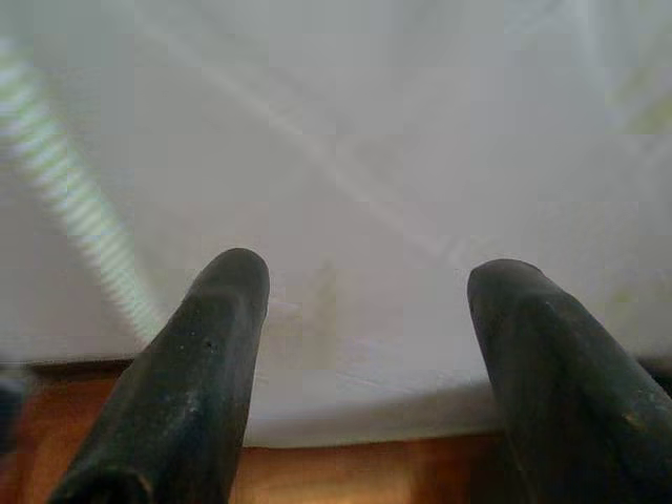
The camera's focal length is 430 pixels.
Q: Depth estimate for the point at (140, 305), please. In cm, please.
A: 26.4 cm
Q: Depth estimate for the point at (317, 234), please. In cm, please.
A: 22.1 cm
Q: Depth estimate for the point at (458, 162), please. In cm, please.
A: 18.5 cm
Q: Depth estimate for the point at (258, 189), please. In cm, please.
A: 18.8 cm
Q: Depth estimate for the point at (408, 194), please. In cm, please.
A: 20.0 cm
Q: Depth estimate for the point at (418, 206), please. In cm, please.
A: 21.0 cm
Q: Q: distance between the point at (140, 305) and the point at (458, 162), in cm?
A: 20.5 cm
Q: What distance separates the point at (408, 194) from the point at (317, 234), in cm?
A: 5.2 cm
